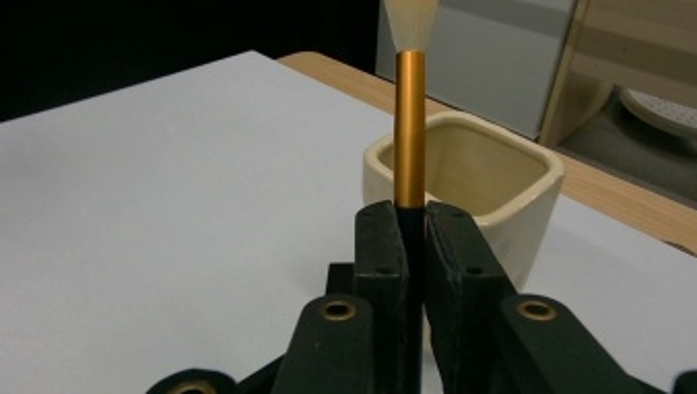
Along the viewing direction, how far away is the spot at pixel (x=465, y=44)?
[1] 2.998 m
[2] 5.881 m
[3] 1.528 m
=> 3
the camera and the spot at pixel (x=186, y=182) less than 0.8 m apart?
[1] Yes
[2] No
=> 1
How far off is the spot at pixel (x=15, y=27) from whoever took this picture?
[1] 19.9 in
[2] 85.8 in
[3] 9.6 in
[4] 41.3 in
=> 4
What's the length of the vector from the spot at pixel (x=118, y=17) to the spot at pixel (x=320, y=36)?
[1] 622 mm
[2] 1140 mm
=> 1
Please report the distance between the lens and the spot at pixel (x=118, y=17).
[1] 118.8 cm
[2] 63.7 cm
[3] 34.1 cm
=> 1
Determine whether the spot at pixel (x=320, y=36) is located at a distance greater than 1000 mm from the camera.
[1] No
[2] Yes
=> 2
